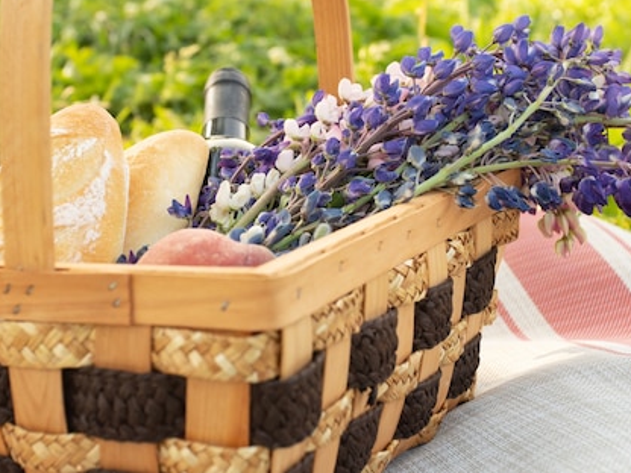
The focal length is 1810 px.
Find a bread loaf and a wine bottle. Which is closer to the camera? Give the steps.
Bread loaf: at (161, 184), depth: about 112.9 cm
Wine bottle: at (226, 114), depth: about 127.8 cm
Comparison: 112.9 < 127.8
Closer: bread loaf
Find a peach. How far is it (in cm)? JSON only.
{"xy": [205, 250], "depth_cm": 99.2}
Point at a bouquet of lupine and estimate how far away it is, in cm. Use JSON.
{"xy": [499, 135], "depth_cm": 107.6}
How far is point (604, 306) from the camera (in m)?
1.379
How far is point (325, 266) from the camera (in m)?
0.960
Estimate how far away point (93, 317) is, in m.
0.942
